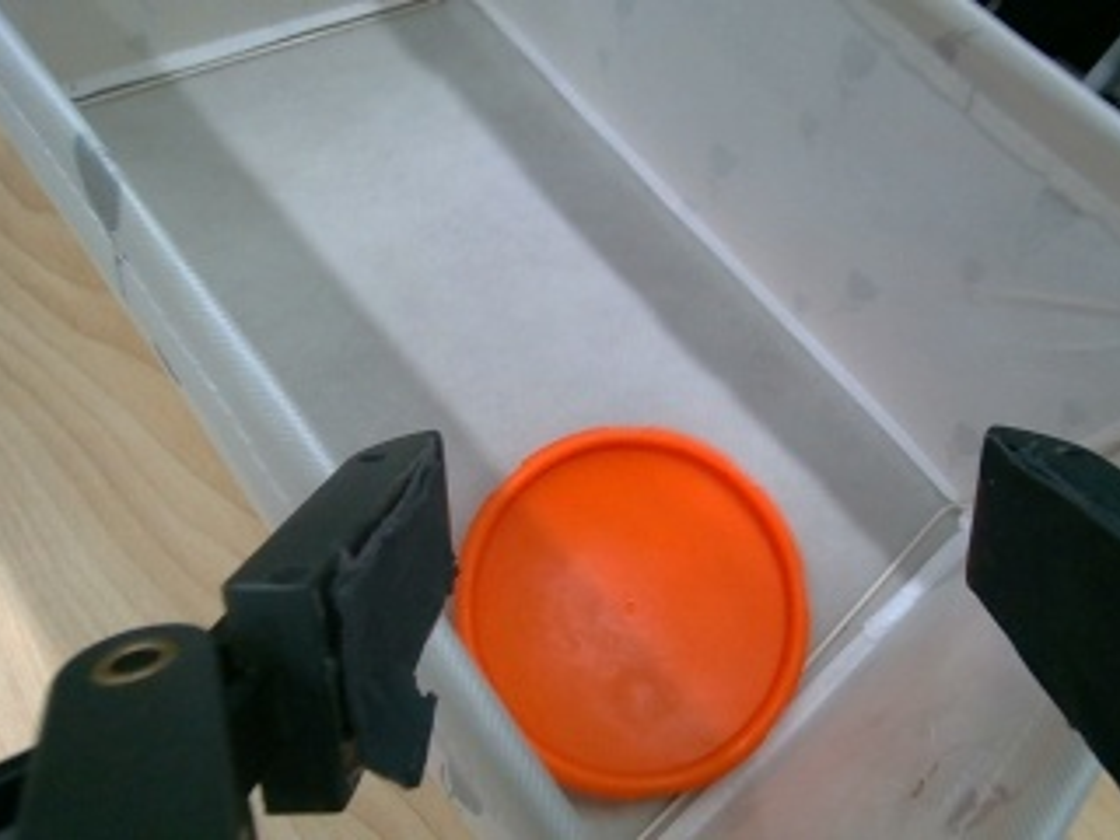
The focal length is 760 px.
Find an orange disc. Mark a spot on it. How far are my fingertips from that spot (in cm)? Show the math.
Where the fingertips would meet: pixel (709, 464), depth ≈ 11.2 cm
Orange disc: pixel (635, 607), depth ≈ 32.4 cm
Forward = object depth - fingertip depth = 32.4 - 11.2 = 21.2 cm
Right of the fingertips ≈ -1.5 cm
Down from the fingertips ≈ 7.3 cm
Straight-line distance = √(forward² + right² + down²) = √(21.2² + (-1.5)² + 7.3²) = 22.5 cm
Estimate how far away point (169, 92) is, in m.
0.400
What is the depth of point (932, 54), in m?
0.293
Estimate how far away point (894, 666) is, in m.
0.315
